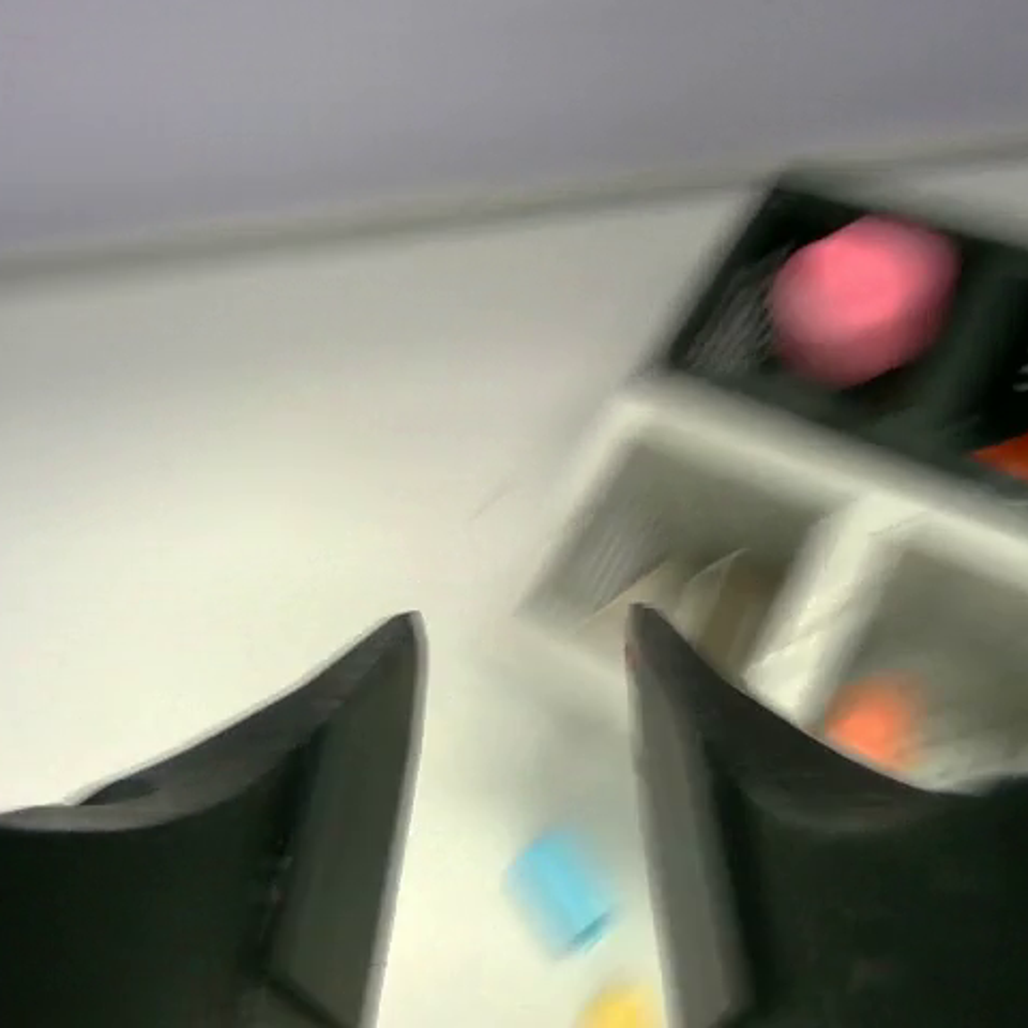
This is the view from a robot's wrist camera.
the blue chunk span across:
3.8 centimetres
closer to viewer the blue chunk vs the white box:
The white box
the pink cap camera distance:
27.2 centimetres
